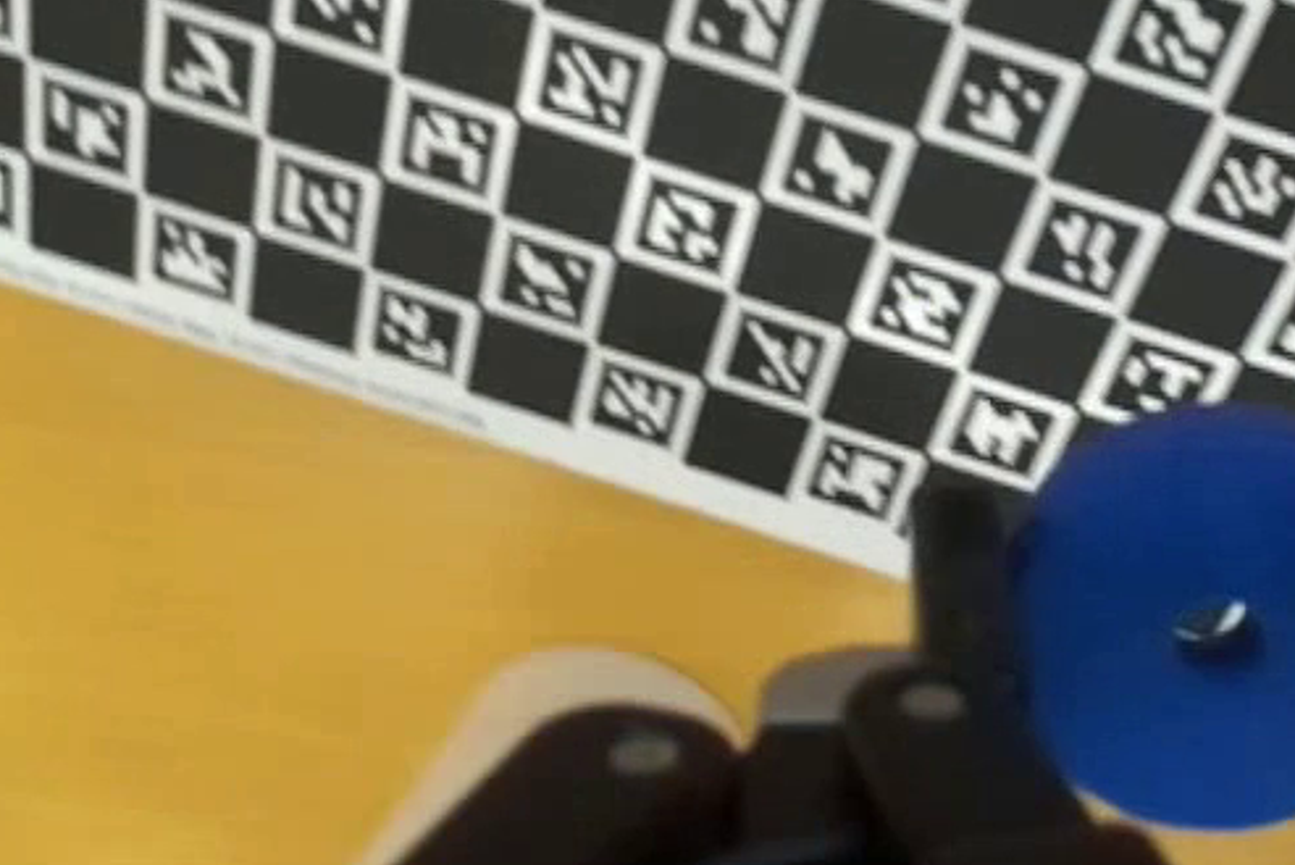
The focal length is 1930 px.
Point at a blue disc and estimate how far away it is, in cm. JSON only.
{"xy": [1222, 506], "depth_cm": 15.9}
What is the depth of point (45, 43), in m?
0.311
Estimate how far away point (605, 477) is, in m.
0.346
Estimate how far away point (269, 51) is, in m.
0.304
